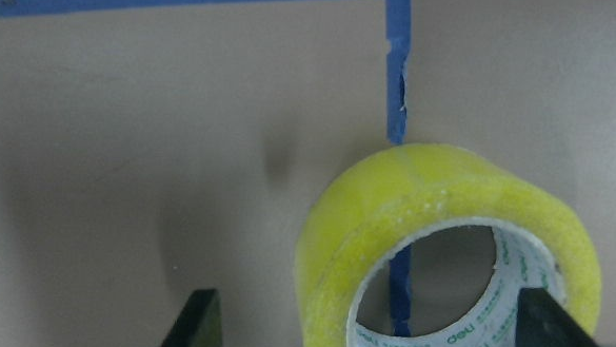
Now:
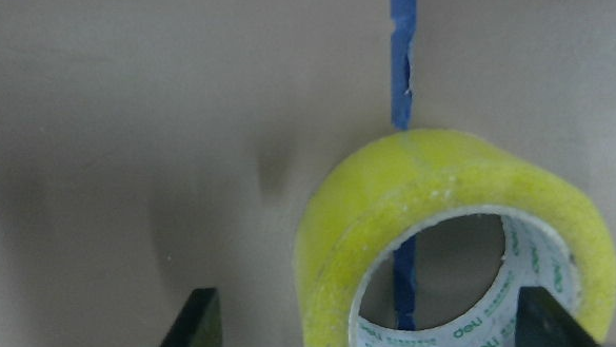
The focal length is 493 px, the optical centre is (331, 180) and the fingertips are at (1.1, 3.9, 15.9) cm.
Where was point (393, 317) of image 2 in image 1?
[389, 324]
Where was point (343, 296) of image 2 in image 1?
[341, 303]
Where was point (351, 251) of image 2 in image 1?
[348, 260]
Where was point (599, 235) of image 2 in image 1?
[582, 245]
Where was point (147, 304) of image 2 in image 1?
[151, 309]
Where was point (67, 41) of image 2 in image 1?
[82, 61]
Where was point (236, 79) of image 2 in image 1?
[240, 97]
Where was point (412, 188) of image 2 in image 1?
[406, 201]
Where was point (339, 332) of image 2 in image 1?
[337, 338]
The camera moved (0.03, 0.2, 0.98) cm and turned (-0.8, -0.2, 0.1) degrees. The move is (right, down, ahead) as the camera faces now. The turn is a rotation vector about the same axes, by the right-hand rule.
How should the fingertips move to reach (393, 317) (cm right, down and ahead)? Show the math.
Match in image 1: (389, 324)
Lens distortion: small
With the camera's turn undone = (389, 324) rotated by (0.8, 0.2, -0.1) degrees = (391, 317)
Disparity in x = 391 - 393 = -2 px, too small to triangulate
Depth ≈ 22.3 cm
Right of the camera = (x - centre x) * depth / focal length = (393 - 331) * 22.3 / 493 = 2.8 cm
Down from the camera = (y - centre y) * depth / focal length = (317 - 180) * 22.3 / 493 = 6.2 cm
From the fingertips = (right, down, depth) - fingertips = (2.8, 6.2, 22.3) - (1.1, 3.9, 15.9) = (1.7, 2.3, 6.4) cm
Between the fingers? no
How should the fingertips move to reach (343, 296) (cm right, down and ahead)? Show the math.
Match in image 1: (341, 303)
Lens distortion: small
With the camera's turn undone = (341, 303) rotated by (0.8, 0.2, -0.1) degrees = (343, 296)
Disparity in x = 343 - 343 = 0 px, too small to triangulate
Depth ≈ 15.9 cm
Right of the camera = (x - centre x) * depth / focal length = (343 - 331) * 15.9 / 493 = 0.4 cm
Down from the camera = (y - centre y) * depth / focal length = (296 - 180) * 15.9 / 493 = 3.7 cm
From the fingertips = (right, down, depth) - fingertips = (0.4, 3.7, 15.9) - (1.1, 3.9, 15.9) = (-0.7, -0.2, 0.0) cm
Between the fingers? yes
